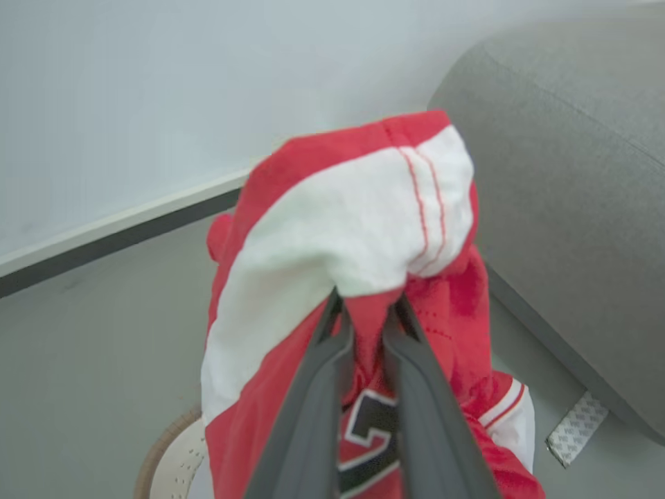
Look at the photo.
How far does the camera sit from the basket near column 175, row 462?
Around 0.310 metres
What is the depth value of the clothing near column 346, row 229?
Around 0.086 metres
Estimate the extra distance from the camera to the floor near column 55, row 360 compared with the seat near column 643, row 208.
Around 0.195 metres
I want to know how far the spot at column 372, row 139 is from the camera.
Around 0.091 metres
